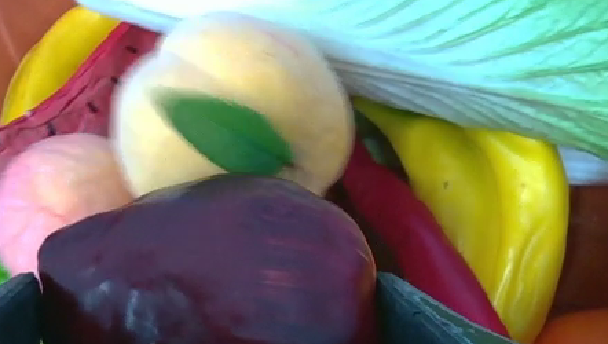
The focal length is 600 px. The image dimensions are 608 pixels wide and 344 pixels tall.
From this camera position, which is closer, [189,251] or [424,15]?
[189,251]

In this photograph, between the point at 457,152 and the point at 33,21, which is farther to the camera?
the point at 33,21

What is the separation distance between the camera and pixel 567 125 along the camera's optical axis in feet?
0.714

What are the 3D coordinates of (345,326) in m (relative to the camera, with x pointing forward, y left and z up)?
(0.123, -0.008, -0.032)

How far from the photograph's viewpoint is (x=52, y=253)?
0.438ft

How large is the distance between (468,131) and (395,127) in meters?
0.031

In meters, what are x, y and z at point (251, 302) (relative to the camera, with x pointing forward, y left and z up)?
(0.118, 0.011, -0.026)

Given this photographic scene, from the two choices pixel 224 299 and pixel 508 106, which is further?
pixel 508 106

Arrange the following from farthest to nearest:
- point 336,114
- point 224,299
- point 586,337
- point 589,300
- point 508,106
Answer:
1. point 589,300
2. point 586,337
3. point 508,106
4. point 336,114
5. point 224,299

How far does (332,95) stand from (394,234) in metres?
0.065

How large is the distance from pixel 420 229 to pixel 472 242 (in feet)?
0.103

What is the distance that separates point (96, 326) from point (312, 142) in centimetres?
9.2

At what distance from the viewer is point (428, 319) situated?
4.57 inches

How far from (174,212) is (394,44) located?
112 millimetres

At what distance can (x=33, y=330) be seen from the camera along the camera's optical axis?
129mm

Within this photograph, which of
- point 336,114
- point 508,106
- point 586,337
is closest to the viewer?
point 336,114

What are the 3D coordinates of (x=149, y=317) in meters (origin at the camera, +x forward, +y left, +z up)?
(0.116, 0.031, -0.029)

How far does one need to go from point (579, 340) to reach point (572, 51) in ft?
0.397

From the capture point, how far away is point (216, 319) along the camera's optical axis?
0.380 feet

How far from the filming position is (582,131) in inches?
8.61

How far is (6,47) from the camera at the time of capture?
1.008 ft

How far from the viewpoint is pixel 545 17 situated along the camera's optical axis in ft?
0.658

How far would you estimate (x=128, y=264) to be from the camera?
0.123m
